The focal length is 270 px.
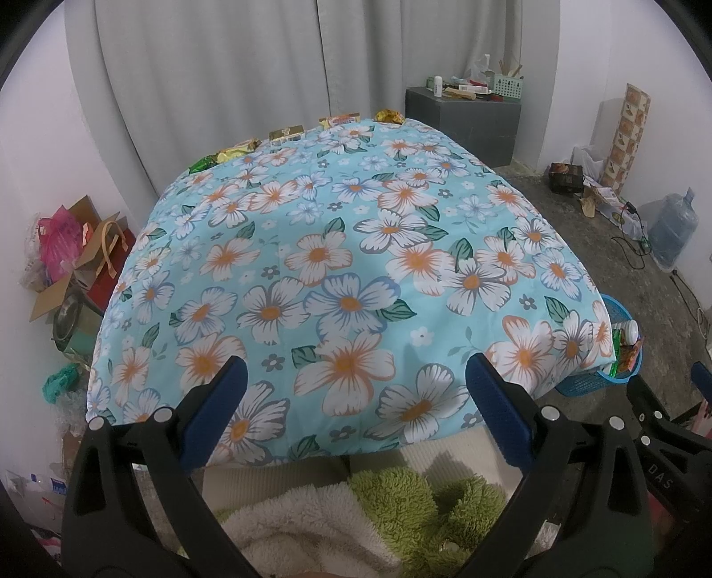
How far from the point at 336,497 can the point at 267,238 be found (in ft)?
0.862

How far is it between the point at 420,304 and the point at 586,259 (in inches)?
44.31

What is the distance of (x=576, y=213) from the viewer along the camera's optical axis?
3.415ft

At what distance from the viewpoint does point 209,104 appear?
837 mm

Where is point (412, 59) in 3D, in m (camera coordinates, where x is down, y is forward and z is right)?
(-1.136, 1.010, 0.276)

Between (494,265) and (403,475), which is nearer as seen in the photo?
(403,475)

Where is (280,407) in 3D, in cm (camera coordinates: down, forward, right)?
(8.4, 16.6, -5.2)

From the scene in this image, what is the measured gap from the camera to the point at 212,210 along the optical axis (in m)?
0.348

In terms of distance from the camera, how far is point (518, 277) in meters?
0.227

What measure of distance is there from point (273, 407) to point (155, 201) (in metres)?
1.378

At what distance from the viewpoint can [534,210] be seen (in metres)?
0.300

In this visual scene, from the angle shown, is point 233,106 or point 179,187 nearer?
point 179,187

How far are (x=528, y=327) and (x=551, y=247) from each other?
0.128m

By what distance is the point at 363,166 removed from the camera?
14.94 inches

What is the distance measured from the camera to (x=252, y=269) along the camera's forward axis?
0.262 meters

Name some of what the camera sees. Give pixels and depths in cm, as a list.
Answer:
- green wrapper (203,164): 48.7 cm
- crumpled gold wrapper (389,116): 51.1 cm
- yellow wrapper (235,150): 47.6 cm
- gold box (285,133): 49.3 cm
- floral quilt (337,266): 25.3 cm

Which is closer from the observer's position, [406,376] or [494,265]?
[406,376]

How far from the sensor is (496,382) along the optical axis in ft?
0.272
